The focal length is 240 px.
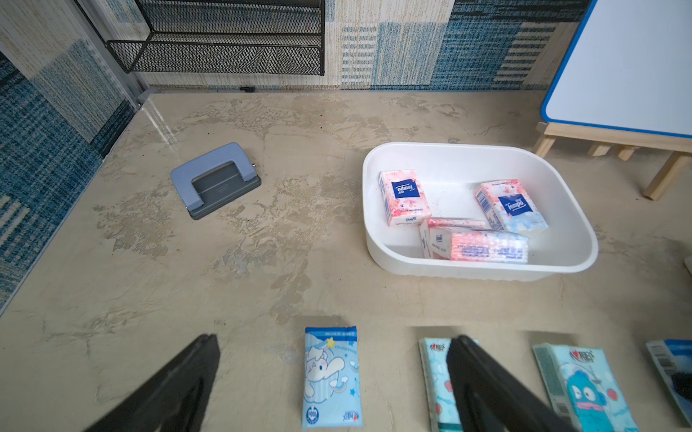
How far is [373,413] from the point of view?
8.72 inches

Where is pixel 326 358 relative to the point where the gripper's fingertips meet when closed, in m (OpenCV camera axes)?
(-0.007, 0.076, 0.124)

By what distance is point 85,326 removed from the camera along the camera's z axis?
25.8 cm

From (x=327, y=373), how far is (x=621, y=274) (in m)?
0.37

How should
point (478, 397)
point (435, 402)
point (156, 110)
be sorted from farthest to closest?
point (156, 110) → point (435, 402) → point (478, 397)

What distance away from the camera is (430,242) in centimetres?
27.6

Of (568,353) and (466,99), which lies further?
(466,99)

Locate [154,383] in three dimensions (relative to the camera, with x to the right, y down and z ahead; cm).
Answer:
(-5.3, 4.8, 7.1)

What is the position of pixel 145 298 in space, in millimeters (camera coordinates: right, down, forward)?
(-214, 96, 274)

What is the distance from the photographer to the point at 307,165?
387mm

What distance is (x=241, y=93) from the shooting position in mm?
495

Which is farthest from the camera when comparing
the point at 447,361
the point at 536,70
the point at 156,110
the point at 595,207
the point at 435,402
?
the point at 536,70

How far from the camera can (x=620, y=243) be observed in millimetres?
316

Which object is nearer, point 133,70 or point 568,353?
point 568,353

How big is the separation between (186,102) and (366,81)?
0.37 meters

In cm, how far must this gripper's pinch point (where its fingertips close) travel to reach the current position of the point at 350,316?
18.2

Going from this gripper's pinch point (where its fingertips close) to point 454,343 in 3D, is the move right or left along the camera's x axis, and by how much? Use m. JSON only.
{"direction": "right", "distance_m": 0.046}

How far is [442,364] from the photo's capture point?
0.722ft

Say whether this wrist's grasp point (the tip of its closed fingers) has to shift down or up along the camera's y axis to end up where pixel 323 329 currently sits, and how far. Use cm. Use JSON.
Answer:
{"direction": "down", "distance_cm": 5.9}

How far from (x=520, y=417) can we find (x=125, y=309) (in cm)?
35.0

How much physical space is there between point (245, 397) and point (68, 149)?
47.0cm

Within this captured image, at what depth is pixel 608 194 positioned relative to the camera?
35.9 centimetres

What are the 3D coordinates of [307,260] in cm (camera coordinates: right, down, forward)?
(-3.3, 6.0, 30.1)

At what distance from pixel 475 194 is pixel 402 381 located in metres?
0.25

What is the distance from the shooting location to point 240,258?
0.987 ft

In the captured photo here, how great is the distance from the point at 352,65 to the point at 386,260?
409mm

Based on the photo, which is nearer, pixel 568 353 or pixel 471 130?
pixel 568 353
